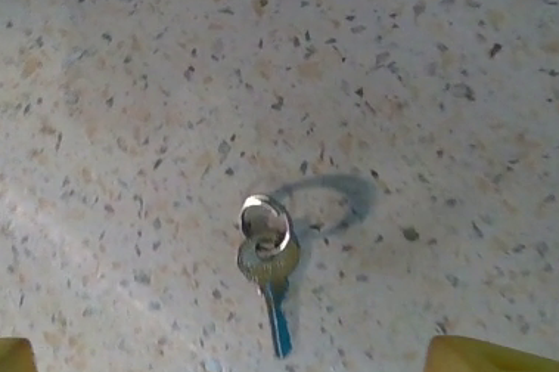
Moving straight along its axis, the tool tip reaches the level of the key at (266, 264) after 0.051 m.
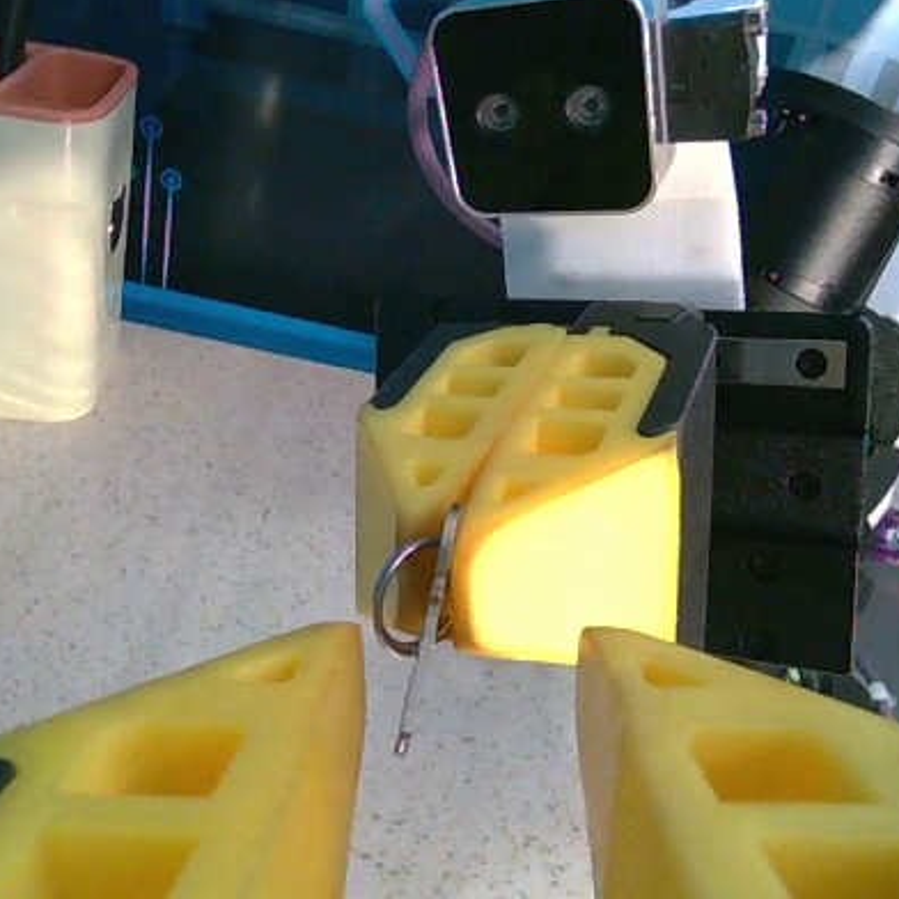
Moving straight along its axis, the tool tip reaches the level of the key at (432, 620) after 0.014 m.
